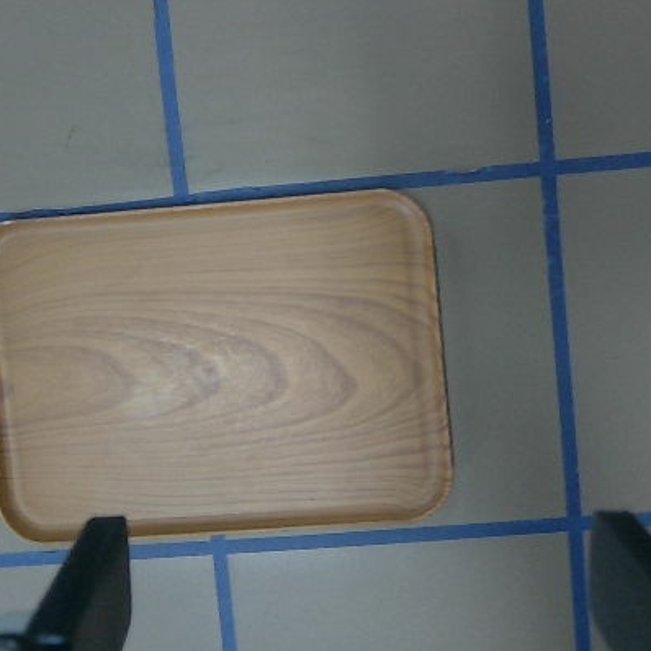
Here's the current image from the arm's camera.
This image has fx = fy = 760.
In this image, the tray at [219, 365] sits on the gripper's left.
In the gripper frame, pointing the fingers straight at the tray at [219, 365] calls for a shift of 7 centimetres left and 5 centimetres down.
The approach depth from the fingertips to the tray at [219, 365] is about 35 centimetres.
